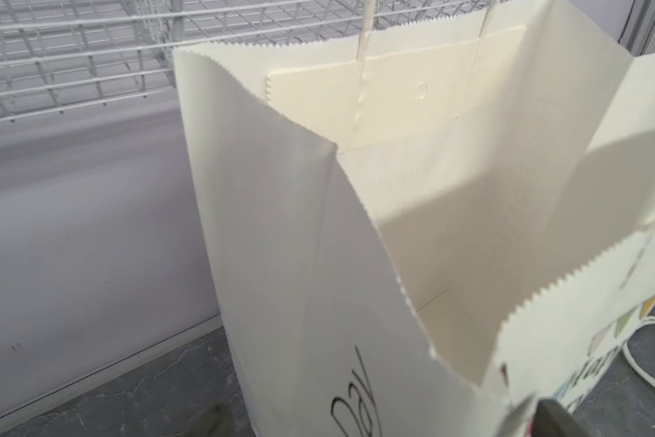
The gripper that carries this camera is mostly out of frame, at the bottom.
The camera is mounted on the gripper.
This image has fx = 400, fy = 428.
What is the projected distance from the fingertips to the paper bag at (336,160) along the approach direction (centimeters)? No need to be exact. 2 centimeters forward.
